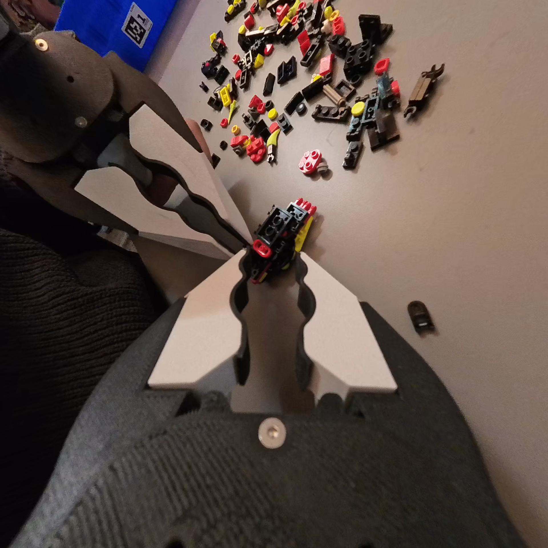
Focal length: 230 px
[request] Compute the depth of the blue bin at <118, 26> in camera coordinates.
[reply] 0.336 m, roughly.
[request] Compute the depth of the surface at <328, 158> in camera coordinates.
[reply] 0.158 m, roughly.
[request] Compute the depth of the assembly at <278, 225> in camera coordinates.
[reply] 0.150 m, roughly.
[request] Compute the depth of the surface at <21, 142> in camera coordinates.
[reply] 0.121 m, roughly.
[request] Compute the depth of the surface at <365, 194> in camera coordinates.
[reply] 0.139 m, roughly.
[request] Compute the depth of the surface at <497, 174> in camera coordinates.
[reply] 0.106 m, roughly.
